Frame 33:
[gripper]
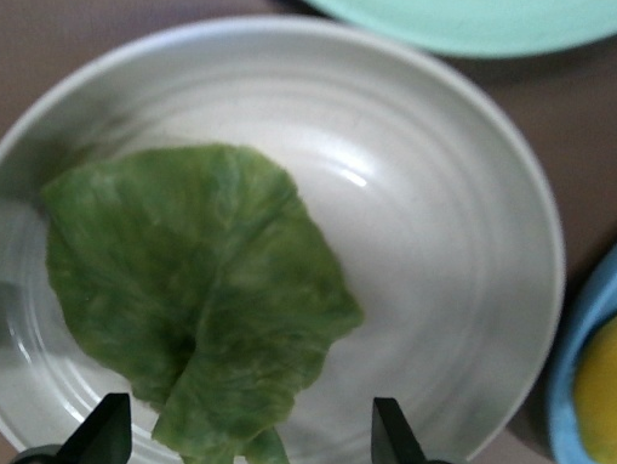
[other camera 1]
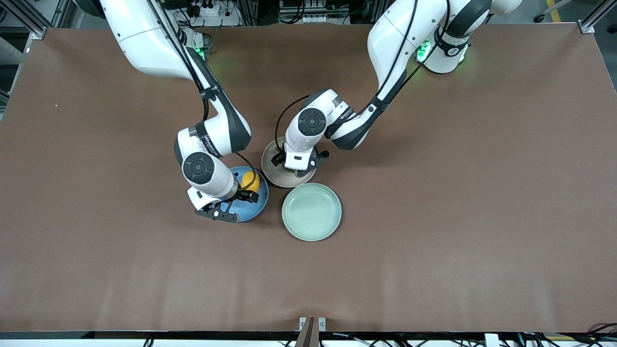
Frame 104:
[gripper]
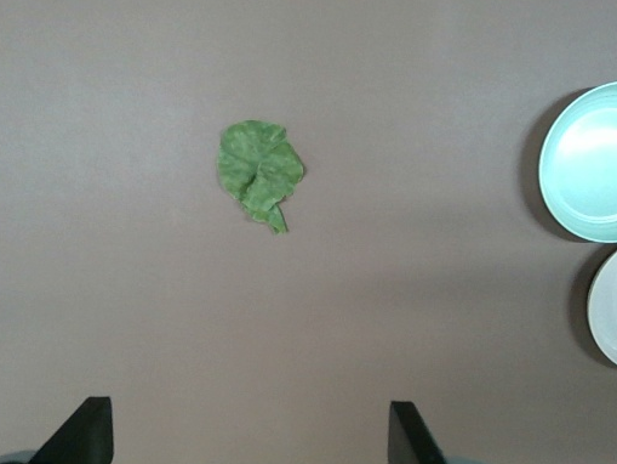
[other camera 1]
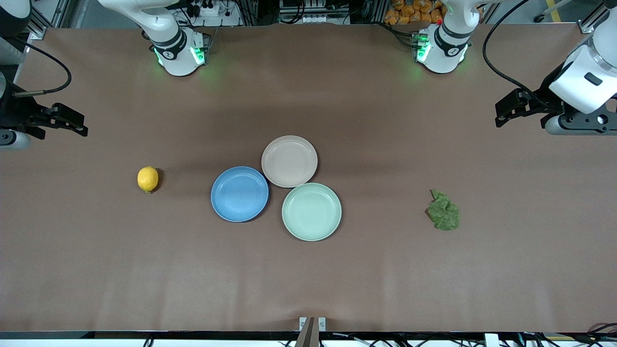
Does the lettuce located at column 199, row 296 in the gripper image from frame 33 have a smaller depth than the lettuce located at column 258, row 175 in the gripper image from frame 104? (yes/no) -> yes
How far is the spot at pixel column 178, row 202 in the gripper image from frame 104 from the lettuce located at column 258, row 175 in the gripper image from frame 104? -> 4.3 inches
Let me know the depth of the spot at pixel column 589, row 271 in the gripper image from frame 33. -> 7.5 inches
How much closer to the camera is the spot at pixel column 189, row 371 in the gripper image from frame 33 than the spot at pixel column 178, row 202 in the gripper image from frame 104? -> 17.3 inches
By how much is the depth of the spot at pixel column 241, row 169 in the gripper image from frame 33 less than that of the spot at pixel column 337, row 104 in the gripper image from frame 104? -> 17.9 inches
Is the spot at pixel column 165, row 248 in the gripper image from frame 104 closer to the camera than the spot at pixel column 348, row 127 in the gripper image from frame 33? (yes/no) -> no
